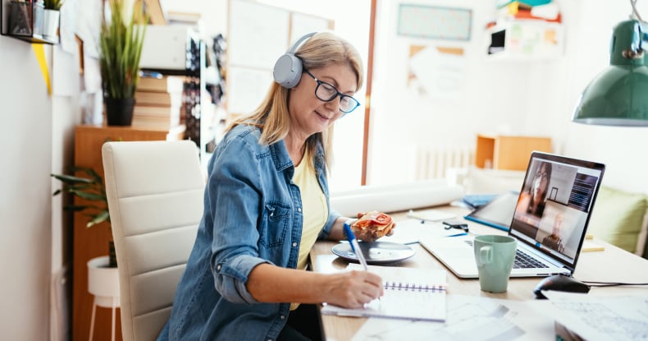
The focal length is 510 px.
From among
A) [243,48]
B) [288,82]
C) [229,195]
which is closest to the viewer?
[229,195]

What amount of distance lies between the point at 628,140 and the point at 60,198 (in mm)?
2975

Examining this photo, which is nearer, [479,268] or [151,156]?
[479,268]

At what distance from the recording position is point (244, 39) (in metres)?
3.71

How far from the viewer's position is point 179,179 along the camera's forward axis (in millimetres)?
1392

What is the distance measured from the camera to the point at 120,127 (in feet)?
7.02

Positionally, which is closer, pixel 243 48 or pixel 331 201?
pixel 331 201

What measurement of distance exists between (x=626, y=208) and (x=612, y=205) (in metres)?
0.08

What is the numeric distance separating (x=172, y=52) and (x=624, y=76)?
2.01 meters

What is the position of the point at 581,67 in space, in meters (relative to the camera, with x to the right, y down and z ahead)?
(1.75, -0.70, 3.48)

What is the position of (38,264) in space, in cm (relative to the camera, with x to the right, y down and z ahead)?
(-106, 35, 191)

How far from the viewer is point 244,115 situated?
127cm

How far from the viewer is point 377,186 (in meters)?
1.91

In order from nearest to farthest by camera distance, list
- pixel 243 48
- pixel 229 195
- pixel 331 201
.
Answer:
pixel 229 195, pixel 331 201, pixel 243 48

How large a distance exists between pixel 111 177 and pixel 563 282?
1032mm

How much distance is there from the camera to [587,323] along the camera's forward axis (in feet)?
2.70

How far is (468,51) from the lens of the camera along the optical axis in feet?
13.6

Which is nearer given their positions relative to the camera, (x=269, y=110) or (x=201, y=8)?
(x=269, y=110)

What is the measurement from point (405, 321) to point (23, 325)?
1537 mm

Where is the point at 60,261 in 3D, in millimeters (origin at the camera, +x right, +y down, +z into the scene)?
(-1074, 371, 2092)

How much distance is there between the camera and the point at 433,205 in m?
1.93

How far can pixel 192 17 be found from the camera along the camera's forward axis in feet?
14.0

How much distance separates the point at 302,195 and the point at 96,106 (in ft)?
5.22
